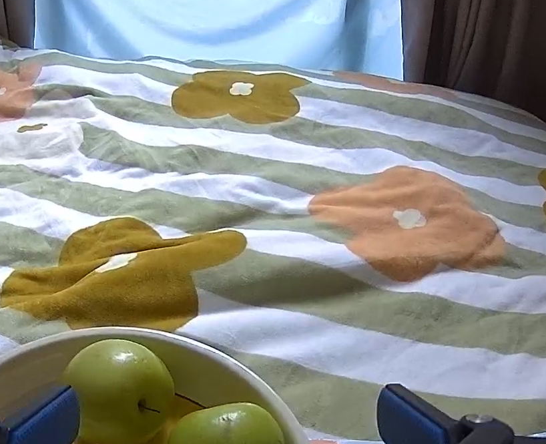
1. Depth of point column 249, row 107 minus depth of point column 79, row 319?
423 mm.
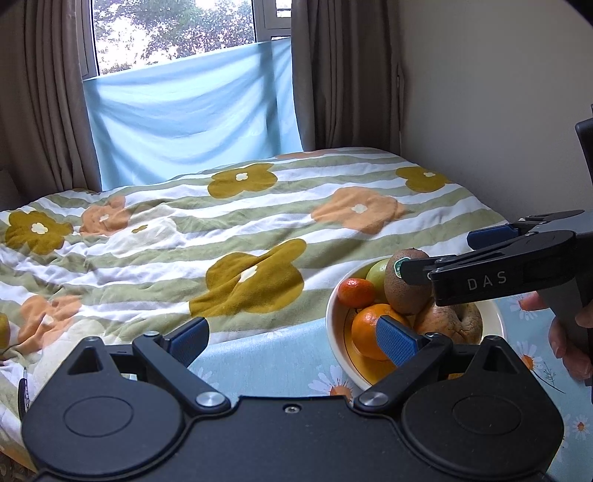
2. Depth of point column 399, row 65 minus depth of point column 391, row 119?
-199 mm.
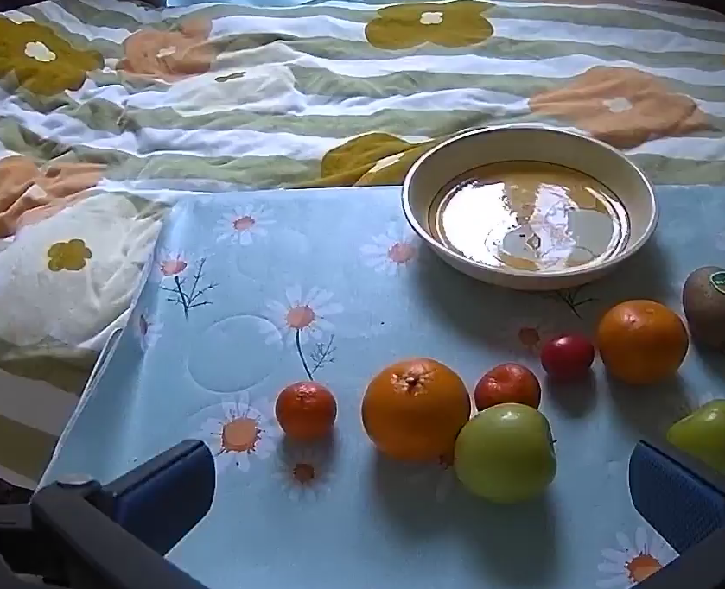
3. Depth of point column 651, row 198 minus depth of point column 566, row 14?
-746 mm.
